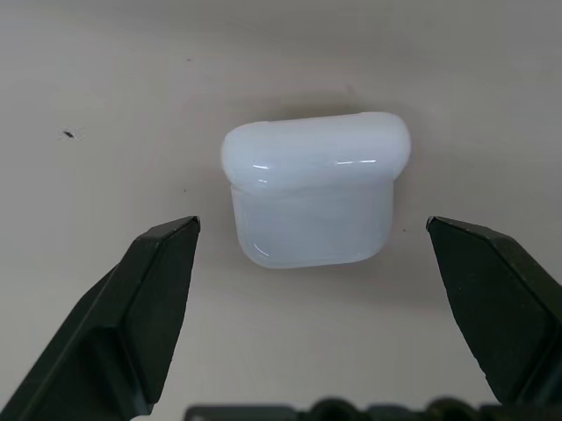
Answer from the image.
Could you tell me how far apart point [503, 285] and point [389, 154] really are, in cm?
Answer:
4.1cm
How long would a straight line from point [277, 179] to point [485, 317] be, in cm?
Answer:
5.9cm
How far is point [393, 92] located from point [550, 331], in cm?
Answer:
7.7cm
Can you tell how far point [277, 179] is from the camera, in cm?
Answer:
9.3cm
Depth estimate for point [538, 390], please. Answer in cm.
Answer:
6.3cm
I need to know which of point [550, 331] and point [393, 92] is farther from the camera.
Answer:
point [393, 92]
Is point [485, 317] in excess of 10cm from the lens?
Answer:
no
